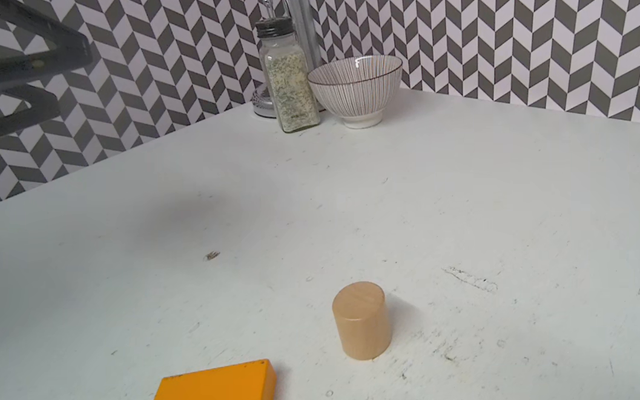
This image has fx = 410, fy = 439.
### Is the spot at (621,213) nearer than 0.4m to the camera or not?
yes

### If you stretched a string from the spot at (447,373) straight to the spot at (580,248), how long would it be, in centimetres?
Close to 13.4cm.

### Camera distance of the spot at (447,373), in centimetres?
Close to 19.5cm.

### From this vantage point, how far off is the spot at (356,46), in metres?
I'd say 0.657m.

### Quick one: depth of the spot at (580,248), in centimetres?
I'd estimate 24.6cm.

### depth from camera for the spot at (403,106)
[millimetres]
Roughly 551mm.

